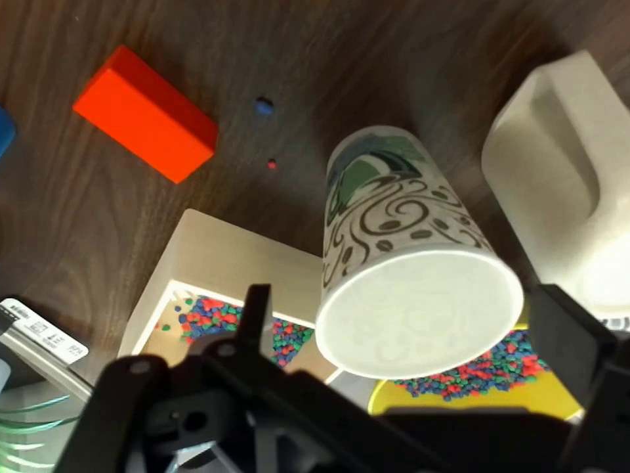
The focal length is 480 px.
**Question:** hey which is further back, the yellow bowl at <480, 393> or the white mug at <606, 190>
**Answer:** The yellow bowl

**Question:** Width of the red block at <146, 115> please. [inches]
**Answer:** Around 1.5in

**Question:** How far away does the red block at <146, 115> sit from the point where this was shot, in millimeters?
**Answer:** Around 220mm

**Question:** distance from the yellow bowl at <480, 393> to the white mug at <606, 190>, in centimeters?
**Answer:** Around 28.0cm

